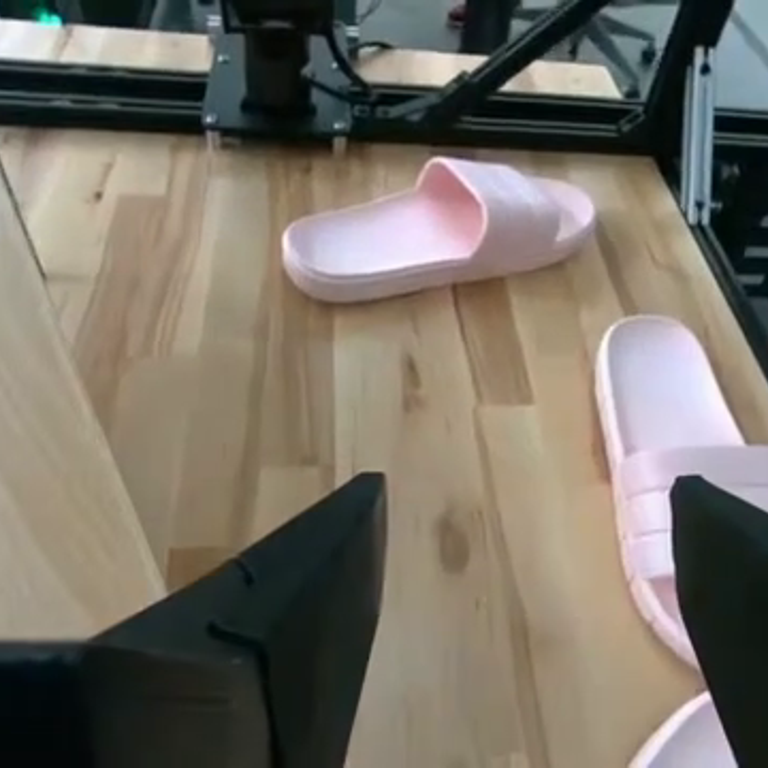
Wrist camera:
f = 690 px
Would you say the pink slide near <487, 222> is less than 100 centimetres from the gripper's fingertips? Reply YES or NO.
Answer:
YES
